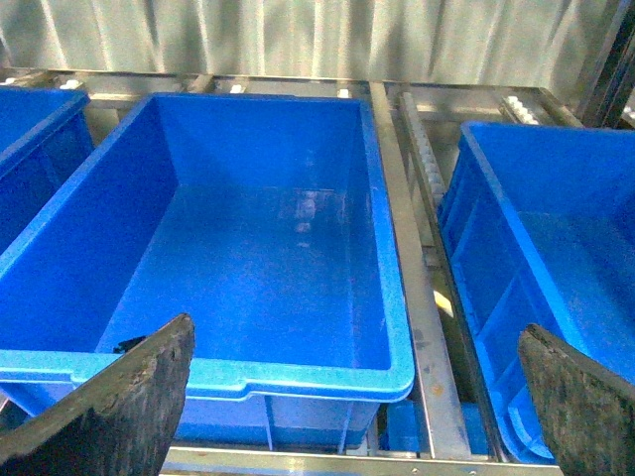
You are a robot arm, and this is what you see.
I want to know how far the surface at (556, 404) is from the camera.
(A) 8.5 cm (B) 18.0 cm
(A)
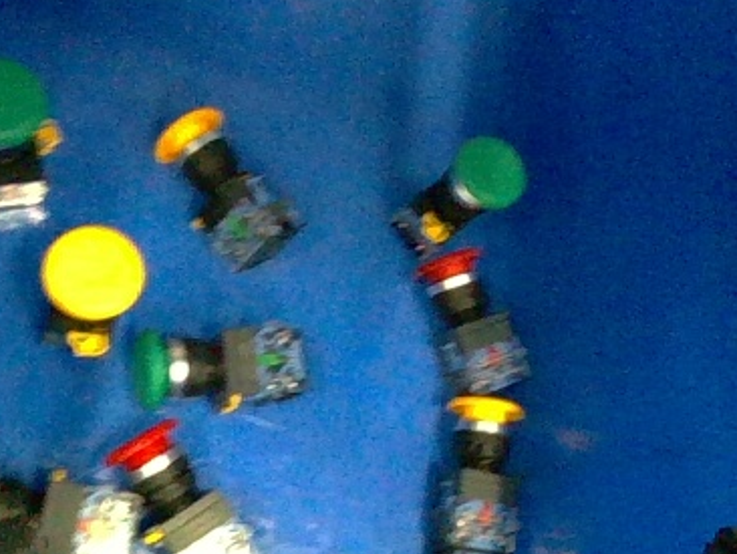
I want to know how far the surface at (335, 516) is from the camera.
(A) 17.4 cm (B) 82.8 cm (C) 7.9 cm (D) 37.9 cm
(D)
